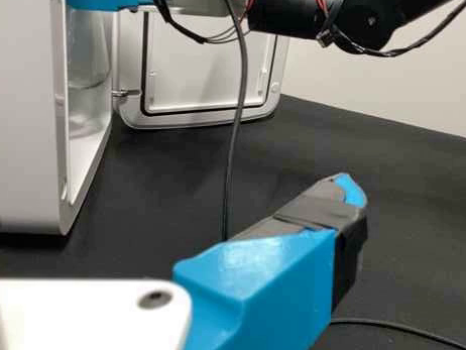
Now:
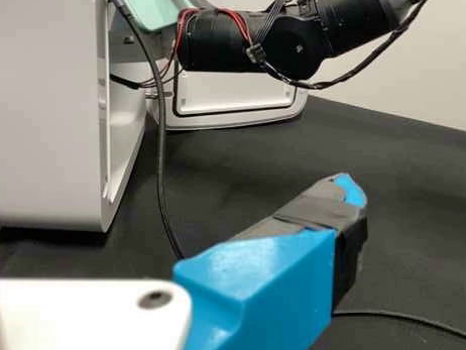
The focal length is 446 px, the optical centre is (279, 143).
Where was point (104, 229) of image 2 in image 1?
[63, 232]
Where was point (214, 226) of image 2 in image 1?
[182, 228]
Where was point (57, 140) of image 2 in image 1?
[11, 138]
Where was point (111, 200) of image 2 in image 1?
[71, 201]
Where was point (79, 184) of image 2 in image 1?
[35, 185]
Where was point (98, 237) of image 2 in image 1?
[57, 241]
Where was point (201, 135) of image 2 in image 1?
[170, 135]
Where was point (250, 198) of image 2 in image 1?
[220, 199]
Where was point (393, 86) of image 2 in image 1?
[366, 86]
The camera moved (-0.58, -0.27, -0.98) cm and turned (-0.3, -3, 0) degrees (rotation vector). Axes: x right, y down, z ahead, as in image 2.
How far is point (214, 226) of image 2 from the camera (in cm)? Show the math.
Match in image 1: (182, 228)
Lens distortion: small
Without the rotation = (182, 228) rotated by (0.3, 3, 0) degrees = (206, 225)
Parallax in x = 206 − 214 = -8 px, too small to triangulate
Estimated depth ≈ 46.2 cm
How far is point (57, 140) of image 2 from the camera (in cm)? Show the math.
Match in image 1: (11, 138)
Lens distortion: too large to triangulate
Estimated depth ≈ 34.6 cm
